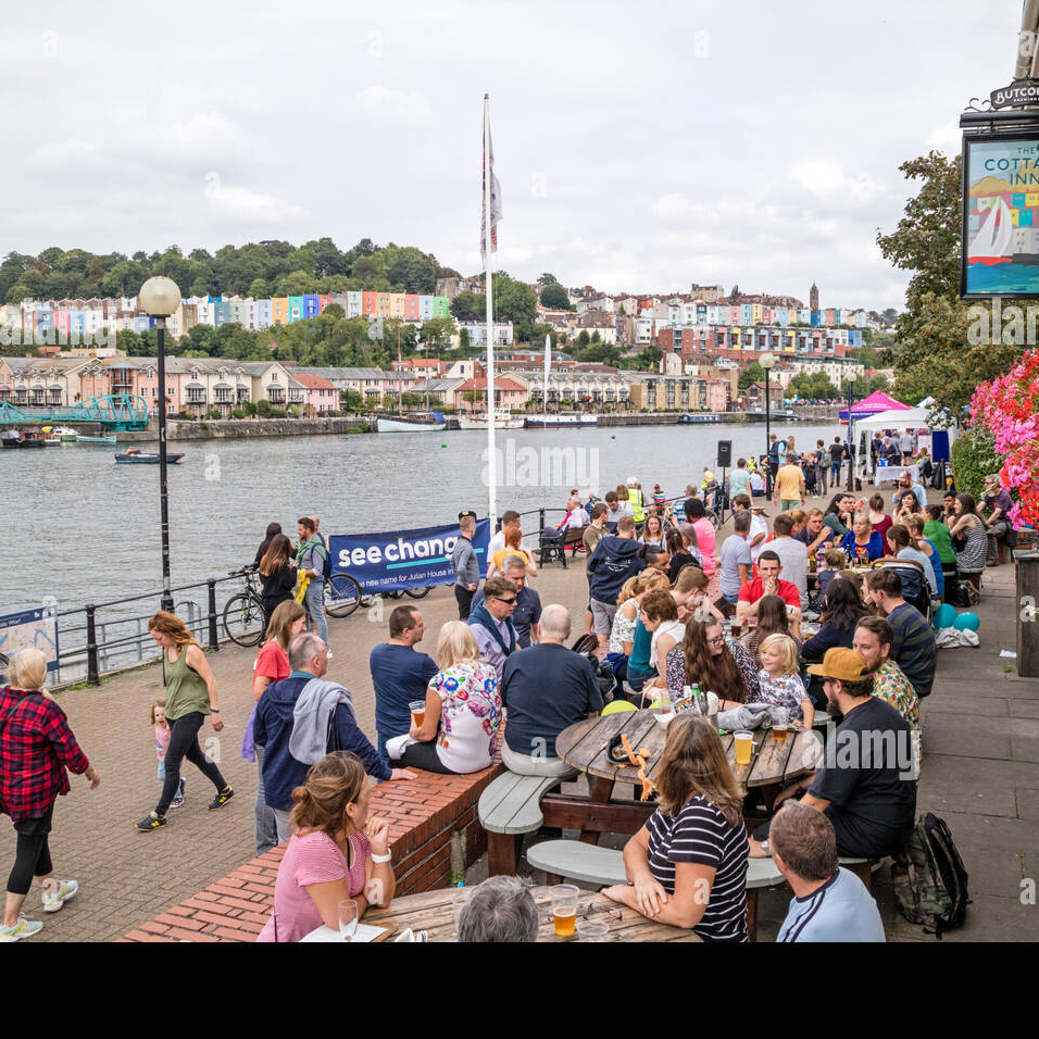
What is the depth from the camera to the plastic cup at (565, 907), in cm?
360.4
